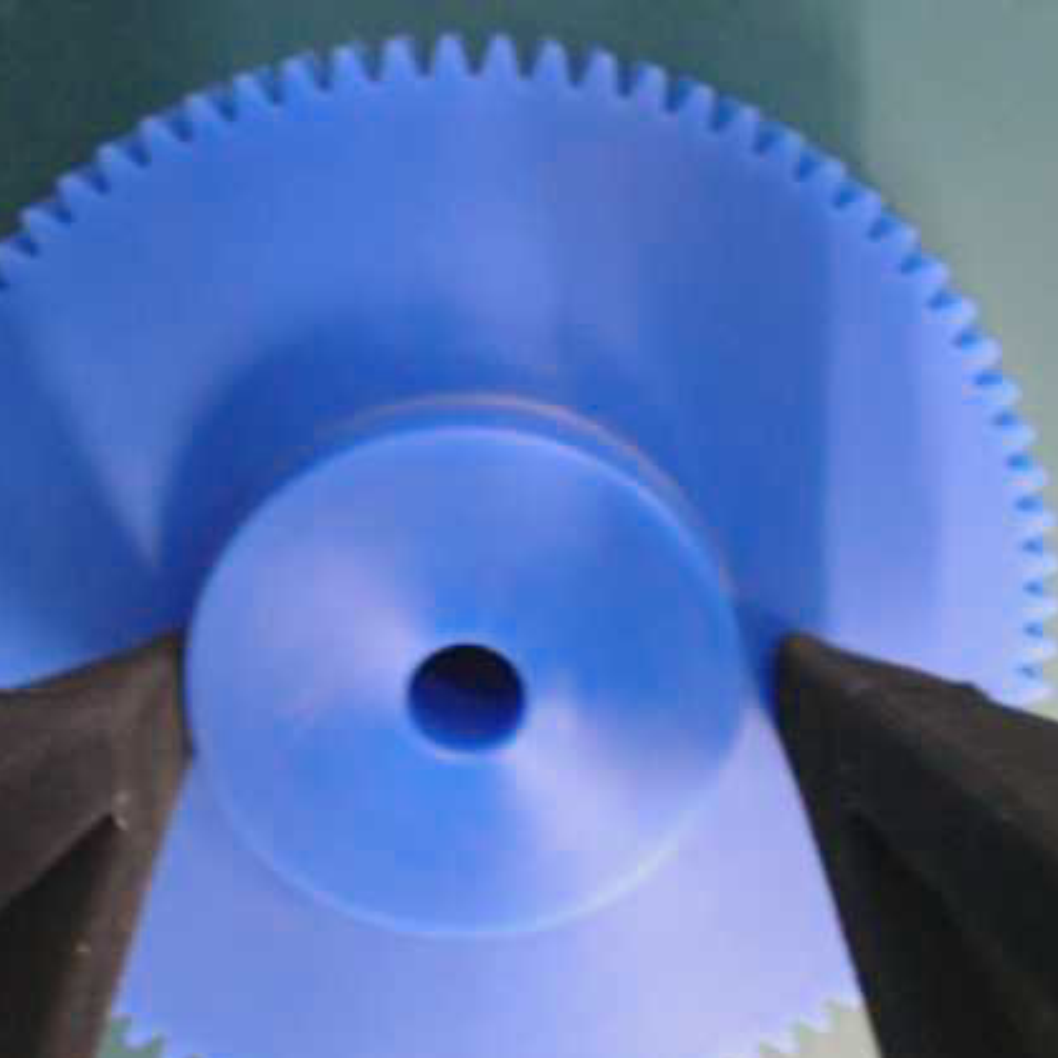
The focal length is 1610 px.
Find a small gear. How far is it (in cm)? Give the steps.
Pixel: (469, 697)
Edges: (140, 127), (814, 1023)
Span in the image = √((814 − 140)² + (1023 − 127)²) = 1121 px
True span ≈ 12.3 cm
Distance from the camera = focal length × true span / span in the image = 1610 × 12.3 / 1121 = 17.7 cm
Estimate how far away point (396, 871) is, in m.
0.170
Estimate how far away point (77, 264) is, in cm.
15.7
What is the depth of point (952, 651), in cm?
17.3
